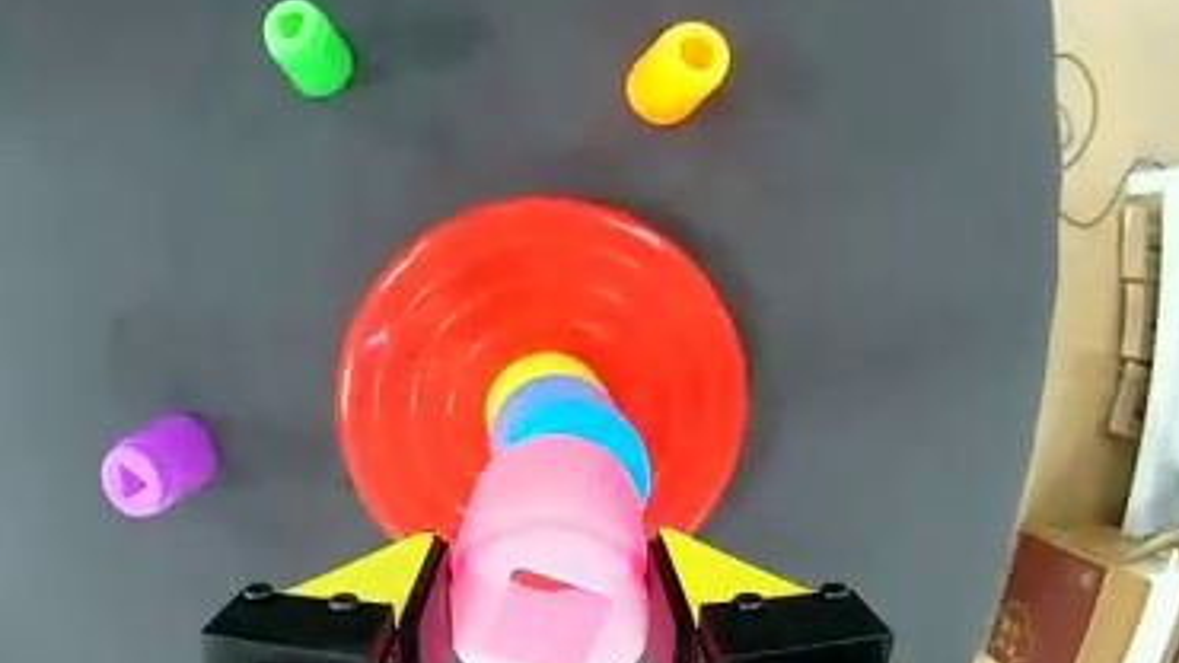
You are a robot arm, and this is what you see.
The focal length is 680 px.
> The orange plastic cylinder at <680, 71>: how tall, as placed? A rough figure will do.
Roughly 5 centimetres
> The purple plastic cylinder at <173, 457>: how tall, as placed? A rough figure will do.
Roughly 6 centimetres
